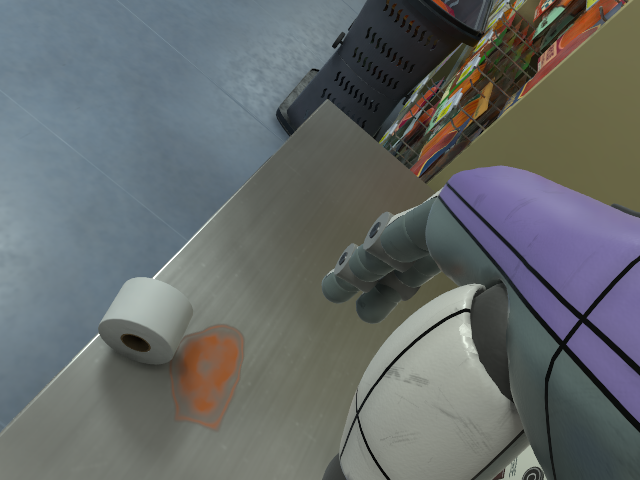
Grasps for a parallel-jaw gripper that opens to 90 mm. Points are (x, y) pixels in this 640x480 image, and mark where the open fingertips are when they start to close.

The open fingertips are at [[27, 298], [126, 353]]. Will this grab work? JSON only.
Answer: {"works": false, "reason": "finger_hits_object"}

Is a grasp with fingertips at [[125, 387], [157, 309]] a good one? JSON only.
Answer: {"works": false, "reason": "finger_hits_object"}

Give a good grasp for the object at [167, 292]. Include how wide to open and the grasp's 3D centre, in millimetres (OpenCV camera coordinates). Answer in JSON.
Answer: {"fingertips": [[102, 301], [187, 345]], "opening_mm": 75, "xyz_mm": [-141, 68, 422]}

